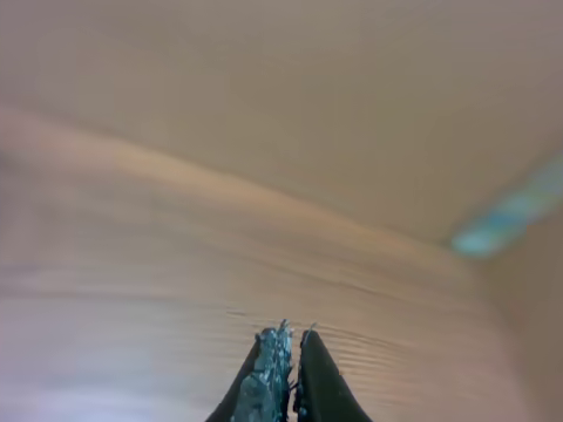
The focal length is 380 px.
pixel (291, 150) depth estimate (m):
0.639
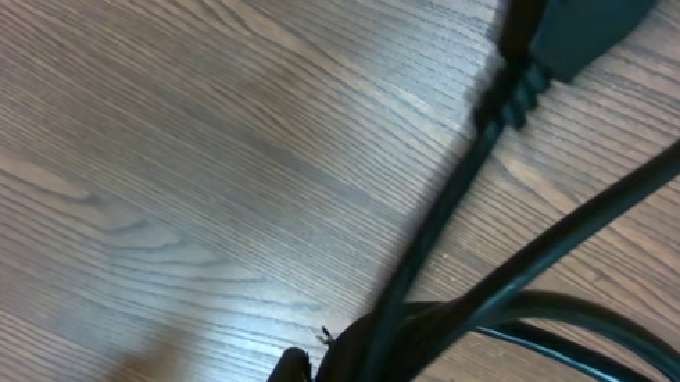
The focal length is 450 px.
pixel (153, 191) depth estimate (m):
0.311
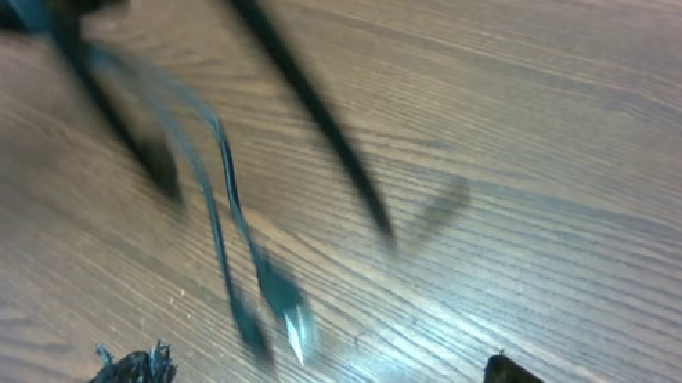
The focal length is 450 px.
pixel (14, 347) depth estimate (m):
0.349
